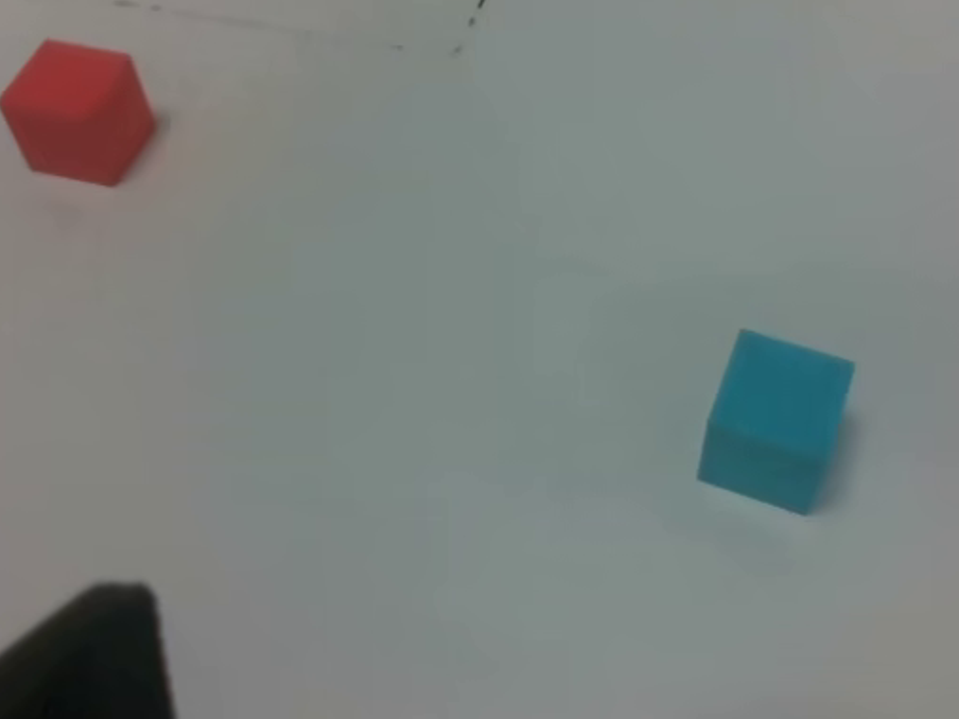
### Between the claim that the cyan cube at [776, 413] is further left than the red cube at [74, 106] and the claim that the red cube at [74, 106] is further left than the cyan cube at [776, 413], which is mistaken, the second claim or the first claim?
The first claim.

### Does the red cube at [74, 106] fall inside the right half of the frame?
No.

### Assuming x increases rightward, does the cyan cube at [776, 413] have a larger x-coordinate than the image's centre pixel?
Yes.

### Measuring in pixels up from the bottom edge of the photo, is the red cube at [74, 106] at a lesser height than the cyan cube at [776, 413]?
No.

